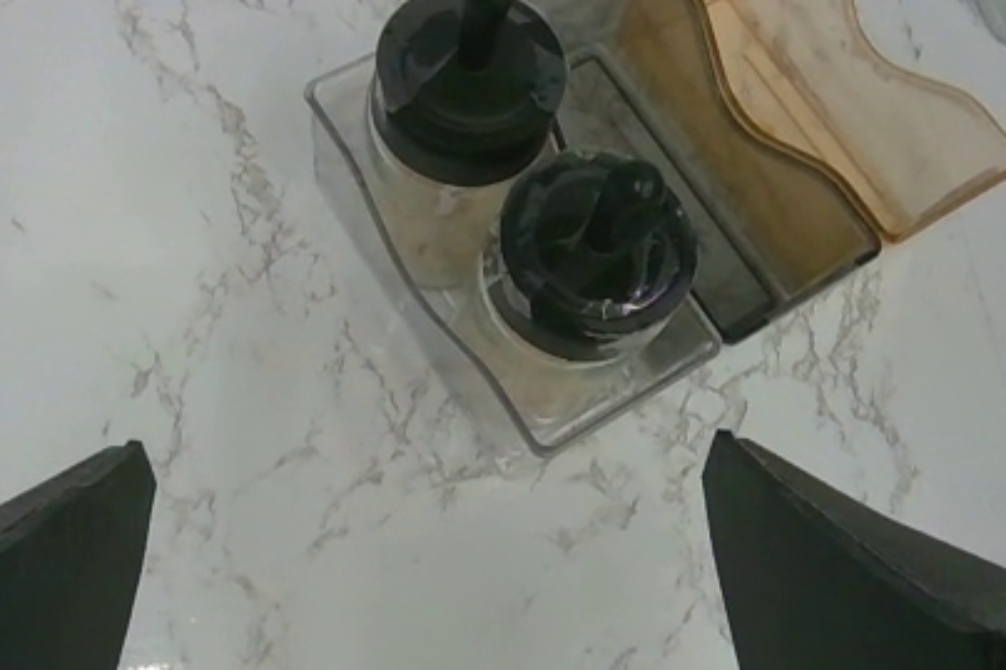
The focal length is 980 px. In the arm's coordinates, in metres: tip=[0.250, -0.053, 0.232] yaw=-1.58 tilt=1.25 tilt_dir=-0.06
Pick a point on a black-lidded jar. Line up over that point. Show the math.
Black-lidded jar: at (466, 85)
Where the gripper would land: (350, 616)
Gap right in the picture ≈ 0.026 m
Gap up in the picture ≈ 0.145 m
Picture right, in the arm's axes = (cos(yaw), sin(yaw)) = (cos(-1.58), sin(-1.58)) = (-0.009, -1.000)
Picture up, in the arm's axes = (-sin(yaw), cos(yaw)) = (1.000, -0.009)
Move = gap right · picture right + gap up · picture up = 0.026 · (-0.009, -1.000) + 0.145 · (1.000, -0.009) = (0.145, -0.027) m
Goal = tip + move = (0.250, -0.053) + (0.145, -0.027) = (0.395, -0.080) m
Length of the move = √(0.145² + (-0.027)²) = 0.147 m
Lined up already (within 0.02 m)? 0.147 ≥ 0.02, so no
